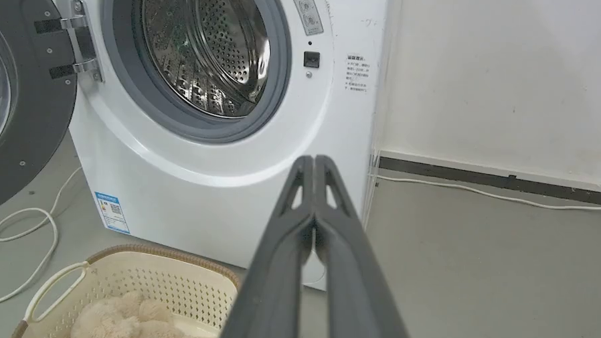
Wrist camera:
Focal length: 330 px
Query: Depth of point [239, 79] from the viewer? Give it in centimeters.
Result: 92.0 cm.
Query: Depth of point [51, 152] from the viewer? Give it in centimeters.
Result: 57.0 cm.
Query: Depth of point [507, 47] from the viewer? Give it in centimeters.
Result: 80.2 cm.
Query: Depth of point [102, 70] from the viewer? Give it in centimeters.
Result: 58.5 cm.
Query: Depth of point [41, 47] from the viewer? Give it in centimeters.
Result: 50.1 cm.
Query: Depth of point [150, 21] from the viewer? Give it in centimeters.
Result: 60.6 cm.
